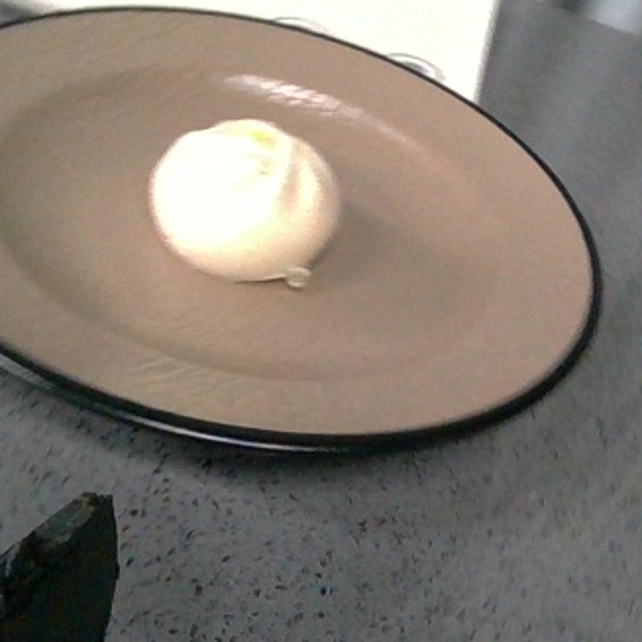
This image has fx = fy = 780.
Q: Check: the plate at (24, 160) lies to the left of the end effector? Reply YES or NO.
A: YES
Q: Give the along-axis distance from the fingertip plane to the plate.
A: 6.3 inches
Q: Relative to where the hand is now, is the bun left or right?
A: left
